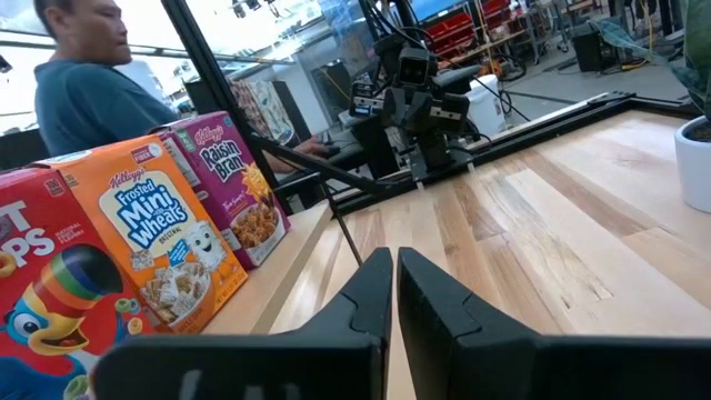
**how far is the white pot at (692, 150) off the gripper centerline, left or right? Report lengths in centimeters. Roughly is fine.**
Right: 31 centimeters

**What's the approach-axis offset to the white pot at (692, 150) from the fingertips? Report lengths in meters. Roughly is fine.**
0.24 meters

